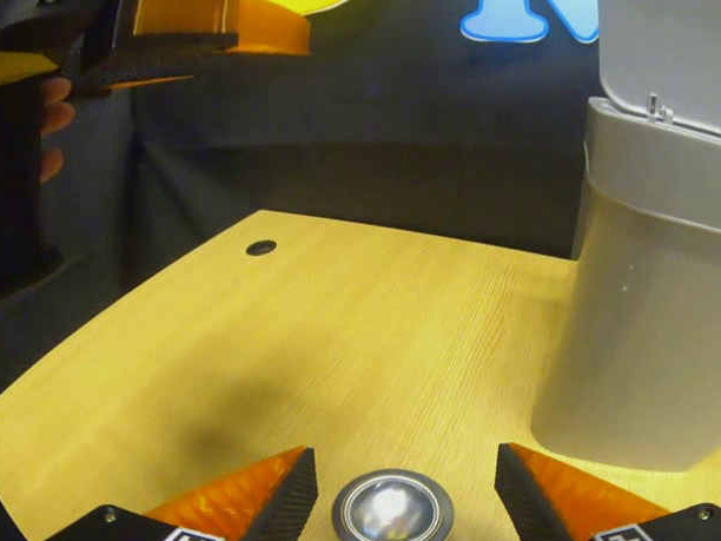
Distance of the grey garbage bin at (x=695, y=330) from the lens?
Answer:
14.5 centimeters.
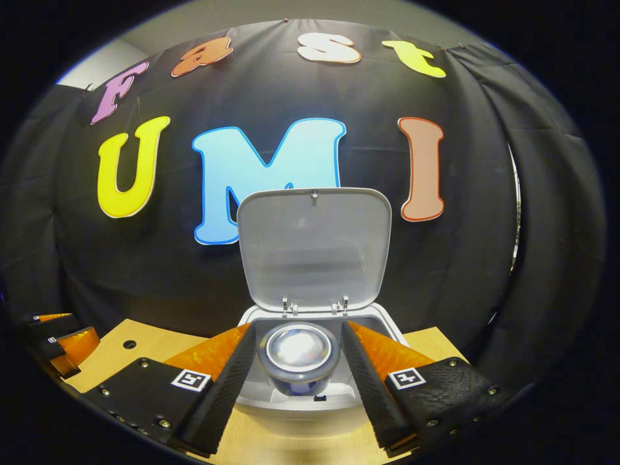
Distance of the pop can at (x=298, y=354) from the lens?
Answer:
10.3 centimeters.
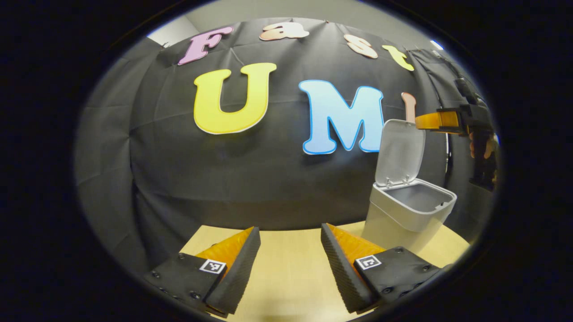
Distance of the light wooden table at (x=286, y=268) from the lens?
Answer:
34.0 centimeters.
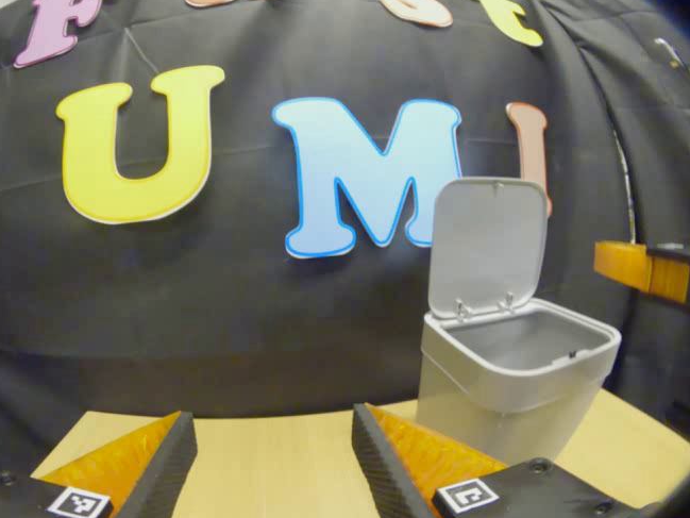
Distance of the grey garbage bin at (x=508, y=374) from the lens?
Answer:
29.0 centimeters.
